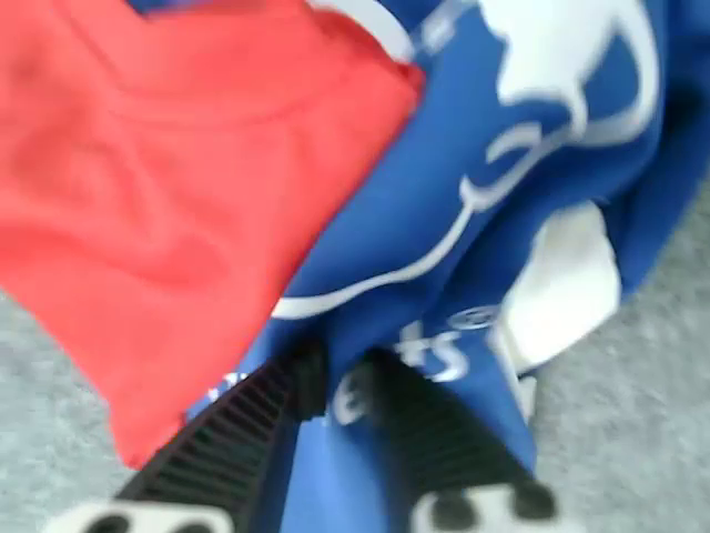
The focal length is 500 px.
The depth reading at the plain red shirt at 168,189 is 11.6cm.
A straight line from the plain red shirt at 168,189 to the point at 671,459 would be 17.9cm long.
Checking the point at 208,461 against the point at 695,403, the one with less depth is the point at 208,461.
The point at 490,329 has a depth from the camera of 14.2cm.
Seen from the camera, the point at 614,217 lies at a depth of 13.9cm.
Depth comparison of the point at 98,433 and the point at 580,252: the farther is the point at 98,433.
